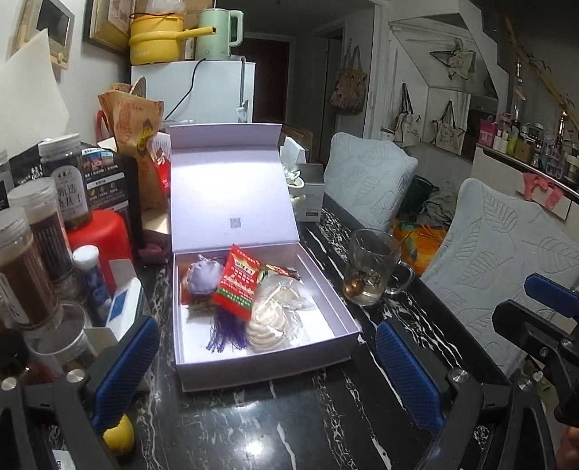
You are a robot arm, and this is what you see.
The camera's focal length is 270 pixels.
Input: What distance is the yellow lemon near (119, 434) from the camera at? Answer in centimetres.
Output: The distance from the camera to the yellow lemon near (119, 434) comes out to 16.4 centimeters.
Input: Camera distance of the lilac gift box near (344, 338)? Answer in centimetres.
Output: The image puts the lilac gift box near (344, 338) at a depth of 30.5 centimeters.
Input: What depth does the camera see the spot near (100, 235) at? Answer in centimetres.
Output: From where the picture was taken, the spot near (100, 235) is about 27.0 centimeters away.
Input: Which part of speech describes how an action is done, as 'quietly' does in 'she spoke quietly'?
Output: It is an adverb.
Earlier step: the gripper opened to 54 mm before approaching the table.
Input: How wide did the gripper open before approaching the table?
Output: The gripper opened to 54 mm.
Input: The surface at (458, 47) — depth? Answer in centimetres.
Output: Seen from the camera, the surface at (458, 47) lies at a depth of 172.0 centimeters.
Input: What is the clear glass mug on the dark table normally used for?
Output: It is normally used for holding drinks.
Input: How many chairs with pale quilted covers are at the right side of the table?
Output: Two chairs
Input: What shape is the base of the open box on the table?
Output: The base of the box is rectangular.
